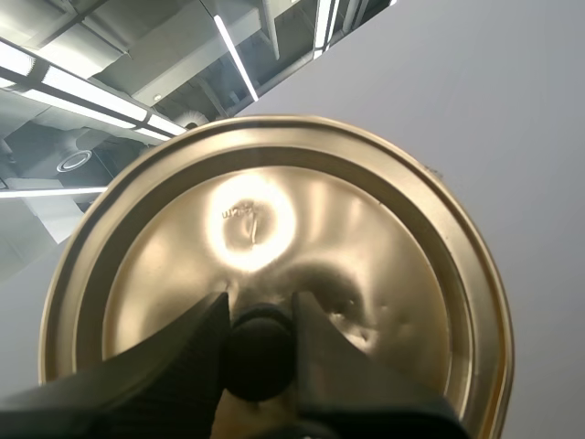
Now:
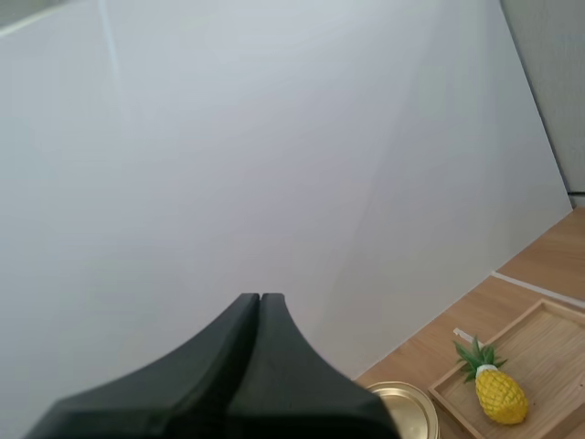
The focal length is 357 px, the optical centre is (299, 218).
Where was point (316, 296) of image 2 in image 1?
out of view
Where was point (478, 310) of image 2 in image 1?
out of view
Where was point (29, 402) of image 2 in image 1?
out of view
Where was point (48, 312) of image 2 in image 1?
out of view
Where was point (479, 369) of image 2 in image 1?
out of view
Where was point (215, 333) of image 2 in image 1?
on the gripper
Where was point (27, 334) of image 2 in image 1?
out of view
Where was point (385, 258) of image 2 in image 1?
out of view
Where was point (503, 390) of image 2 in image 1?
out of view
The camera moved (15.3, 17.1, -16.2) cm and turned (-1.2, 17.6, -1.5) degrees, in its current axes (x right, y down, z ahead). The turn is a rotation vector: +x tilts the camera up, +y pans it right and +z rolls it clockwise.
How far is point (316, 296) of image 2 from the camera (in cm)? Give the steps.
In image 1: out of view, so can't triangulate
Depth ≈ 66.3 cm
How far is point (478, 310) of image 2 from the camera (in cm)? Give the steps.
In image 1: out of view, so can't triangulate
Depth ≈ 70.6 cm
